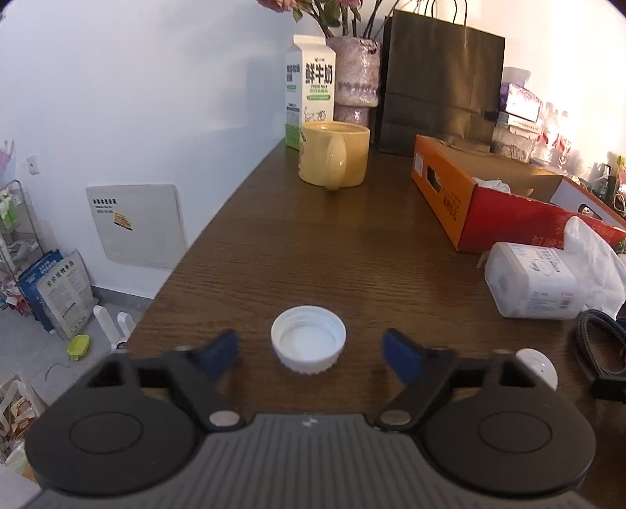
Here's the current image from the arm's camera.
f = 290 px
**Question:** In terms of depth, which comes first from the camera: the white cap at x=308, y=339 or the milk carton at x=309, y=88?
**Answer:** the white cap

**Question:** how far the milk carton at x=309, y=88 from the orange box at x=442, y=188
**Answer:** roughly 31.9 cm

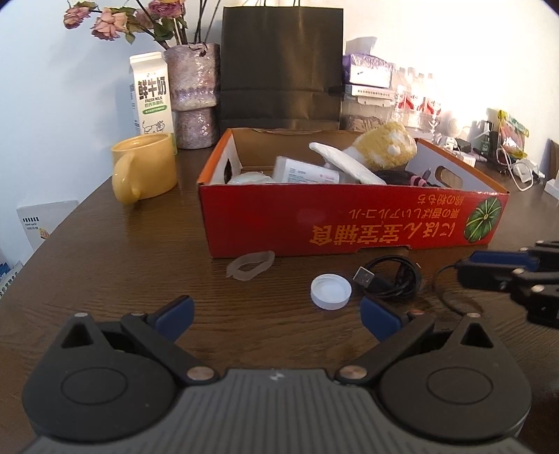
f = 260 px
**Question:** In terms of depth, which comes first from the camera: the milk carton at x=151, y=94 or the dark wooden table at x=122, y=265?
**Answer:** the dark wooden table

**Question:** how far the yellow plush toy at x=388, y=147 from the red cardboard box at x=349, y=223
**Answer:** roughly 12.1 cm

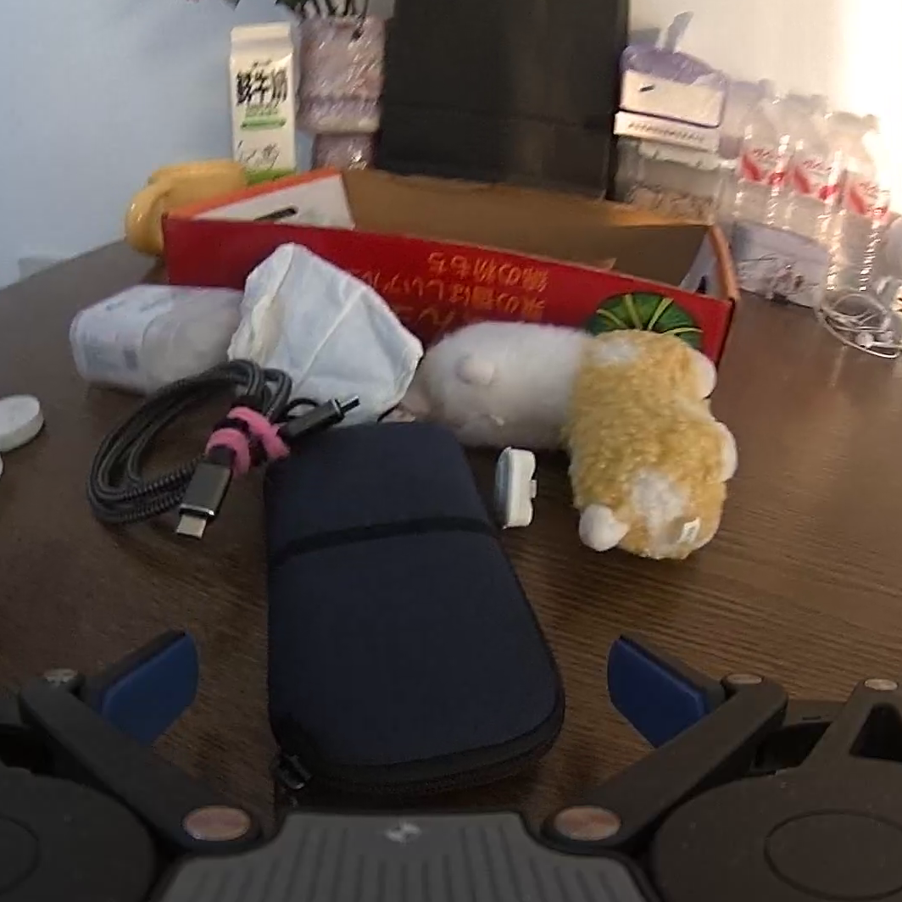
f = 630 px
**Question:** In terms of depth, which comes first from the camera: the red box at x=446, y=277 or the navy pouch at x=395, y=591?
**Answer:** the navy pouch

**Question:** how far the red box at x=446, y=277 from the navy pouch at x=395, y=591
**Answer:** roughly 18.8 cm

